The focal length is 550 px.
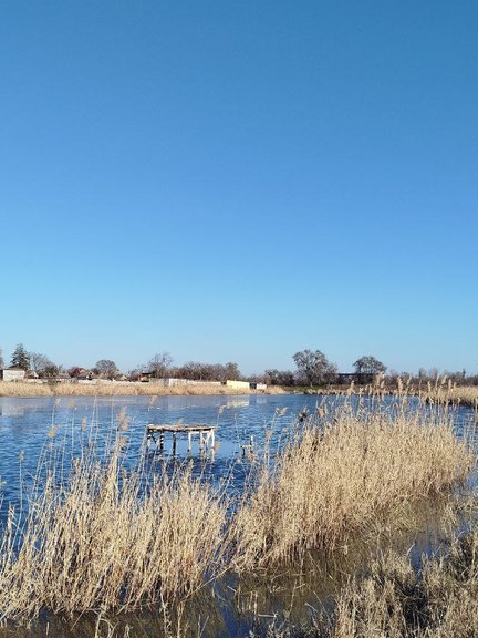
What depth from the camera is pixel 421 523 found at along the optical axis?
28.9 feet

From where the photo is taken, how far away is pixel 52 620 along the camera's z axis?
5.15 metres

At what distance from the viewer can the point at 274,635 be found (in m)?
4.58

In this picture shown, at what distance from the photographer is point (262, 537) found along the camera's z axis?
22.5 ft

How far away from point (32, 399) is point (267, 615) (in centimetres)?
4548

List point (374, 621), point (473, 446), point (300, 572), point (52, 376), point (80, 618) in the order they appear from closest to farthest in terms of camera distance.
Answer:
1. point (374, 621)
2. point (80, 618)
3. point (300, 572)
4. point (473, 446)
5. point (52, 376)

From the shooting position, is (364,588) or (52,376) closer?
(364,588)

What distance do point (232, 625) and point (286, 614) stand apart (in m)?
0.55

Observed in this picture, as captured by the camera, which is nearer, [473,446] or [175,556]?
[175,556]

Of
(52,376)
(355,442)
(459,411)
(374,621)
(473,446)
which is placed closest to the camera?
(374,621)

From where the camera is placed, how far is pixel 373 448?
9.87 meters

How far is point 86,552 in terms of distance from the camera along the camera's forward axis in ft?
18.6

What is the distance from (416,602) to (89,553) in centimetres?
333

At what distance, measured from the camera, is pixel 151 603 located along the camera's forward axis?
18.3 ft

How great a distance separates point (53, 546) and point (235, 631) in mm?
1998

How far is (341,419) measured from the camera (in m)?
10.6

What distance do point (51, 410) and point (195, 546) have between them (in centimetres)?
3044

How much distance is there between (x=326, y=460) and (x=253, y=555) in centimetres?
224

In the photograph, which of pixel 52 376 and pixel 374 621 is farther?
pixel 52 376

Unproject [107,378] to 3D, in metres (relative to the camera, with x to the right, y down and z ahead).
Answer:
(-2.24, 1.03, 9.25)

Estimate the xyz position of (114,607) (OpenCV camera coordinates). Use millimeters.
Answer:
(-1277, 2965, 5435)

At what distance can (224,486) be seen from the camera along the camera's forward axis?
27.5 feet

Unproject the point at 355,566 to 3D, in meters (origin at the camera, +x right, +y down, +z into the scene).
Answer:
(1.48, 3.15, 6.84)
